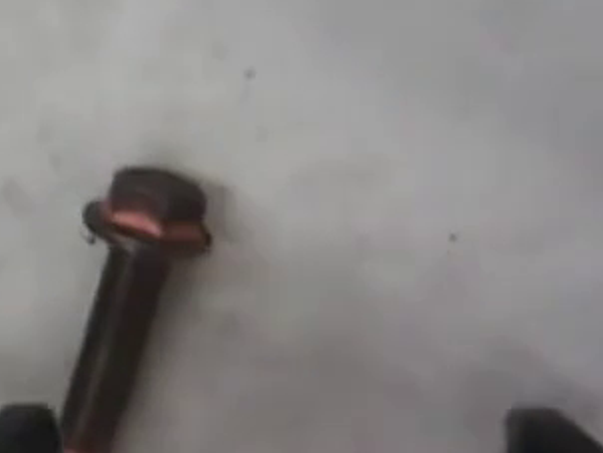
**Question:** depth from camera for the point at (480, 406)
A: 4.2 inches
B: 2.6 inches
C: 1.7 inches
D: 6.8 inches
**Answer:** D

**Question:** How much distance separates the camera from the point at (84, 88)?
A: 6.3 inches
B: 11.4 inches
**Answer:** A

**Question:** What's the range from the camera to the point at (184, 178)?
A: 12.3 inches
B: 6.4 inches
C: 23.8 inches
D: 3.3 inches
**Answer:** B

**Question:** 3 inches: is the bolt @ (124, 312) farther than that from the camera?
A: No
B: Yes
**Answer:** B

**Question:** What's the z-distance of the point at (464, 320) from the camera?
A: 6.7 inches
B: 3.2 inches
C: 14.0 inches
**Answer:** A

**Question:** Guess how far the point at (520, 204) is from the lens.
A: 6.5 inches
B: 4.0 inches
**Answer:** A

